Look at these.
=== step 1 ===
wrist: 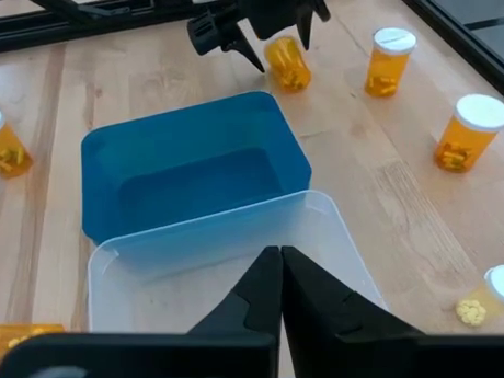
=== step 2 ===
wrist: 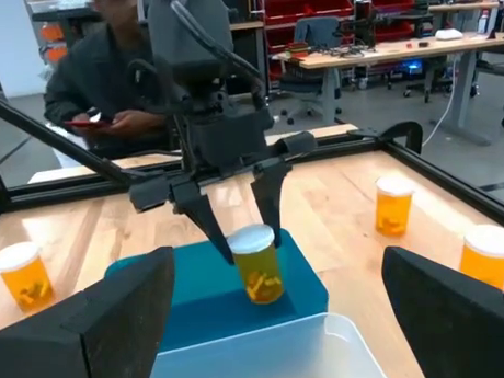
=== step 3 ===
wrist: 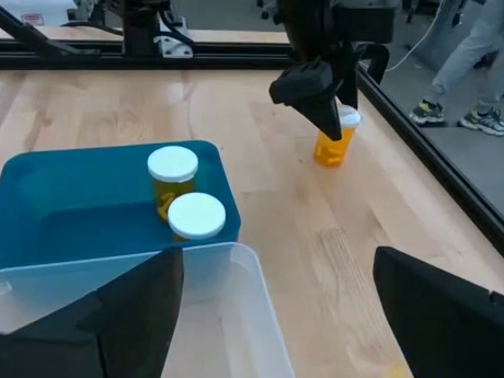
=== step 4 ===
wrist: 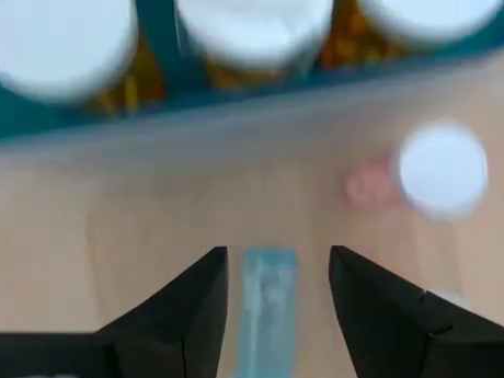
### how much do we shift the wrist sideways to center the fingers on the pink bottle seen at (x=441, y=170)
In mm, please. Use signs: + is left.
-46

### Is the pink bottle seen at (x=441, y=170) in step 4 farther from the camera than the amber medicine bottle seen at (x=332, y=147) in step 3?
No

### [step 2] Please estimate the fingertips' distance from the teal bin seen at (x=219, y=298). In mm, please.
290

